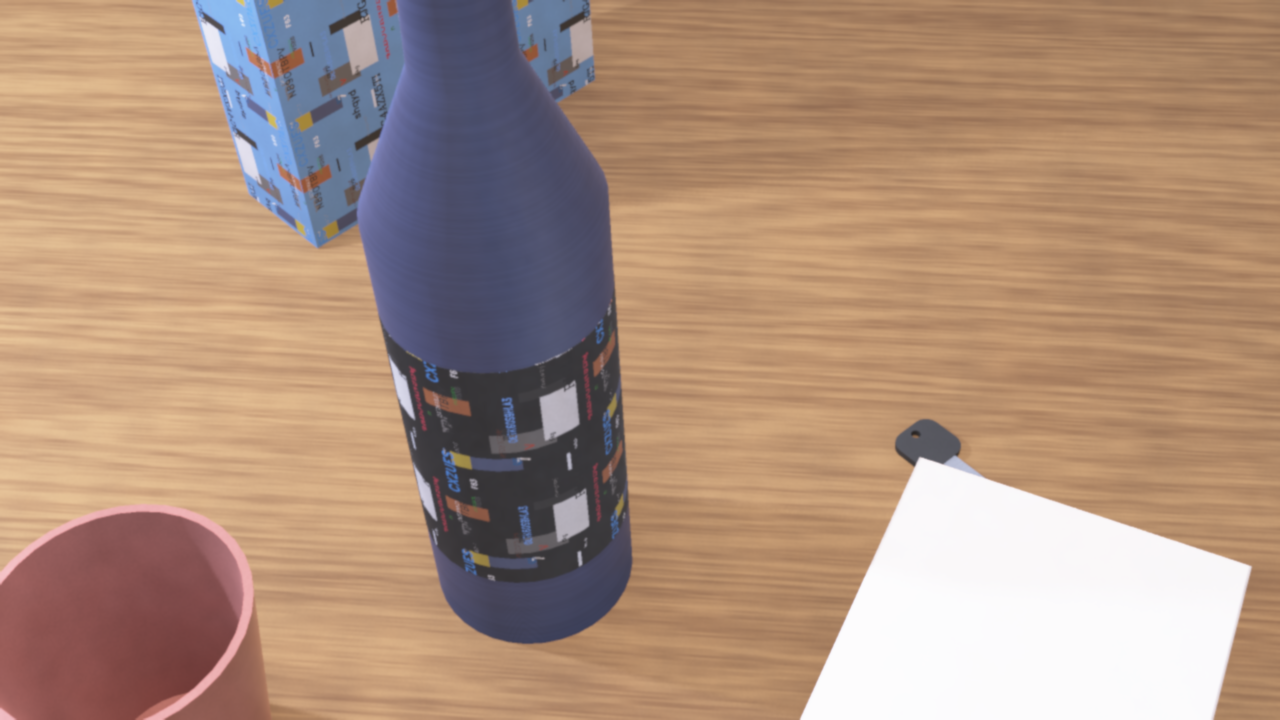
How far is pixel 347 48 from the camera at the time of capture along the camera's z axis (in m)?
0.67

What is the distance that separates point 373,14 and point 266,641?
0.28 metres

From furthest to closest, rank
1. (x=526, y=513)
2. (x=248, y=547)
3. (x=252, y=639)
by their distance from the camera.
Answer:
(x=248, y=547), (x=526, y=513), (x=252, y=639)

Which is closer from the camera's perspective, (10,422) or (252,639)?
(252,639)

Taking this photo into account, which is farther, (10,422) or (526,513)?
(10,422)

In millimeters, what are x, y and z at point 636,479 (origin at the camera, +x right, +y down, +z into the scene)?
(-1, 49, 618)

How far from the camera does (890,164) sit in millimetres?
748

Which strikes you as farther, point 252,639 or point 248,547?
point 248,547

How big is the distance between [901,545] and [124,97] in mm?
529

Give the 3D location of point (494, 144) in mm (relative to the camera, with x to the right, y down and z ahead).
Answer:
(-40, -59, 415)

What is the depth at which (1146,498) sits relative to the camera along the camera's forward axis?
23.72 inches

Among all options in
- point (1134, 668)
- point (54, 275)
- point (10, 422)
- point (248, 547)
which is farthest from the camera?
point (54, 275)

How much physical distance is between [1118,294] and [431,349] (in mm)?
360

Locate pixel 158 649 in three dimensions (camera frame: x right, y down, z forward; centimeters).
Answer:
(-17.1, 10.3, 53.6)

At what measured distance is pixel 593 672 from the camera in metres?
0.56

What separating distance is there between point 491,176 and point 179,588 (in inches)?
7.88

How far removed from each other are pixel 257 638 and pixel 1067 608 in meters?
0.25

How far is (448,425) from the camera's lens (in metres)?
0.48

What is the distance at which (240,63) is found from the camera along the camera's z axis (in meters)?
0.67

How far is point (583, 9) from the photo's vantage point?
767mm

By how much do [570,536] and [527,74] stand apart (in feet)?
0.58

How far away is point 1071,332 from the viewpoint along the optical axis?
2.185 feet

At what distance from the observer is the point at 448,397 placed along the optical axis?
468 mm
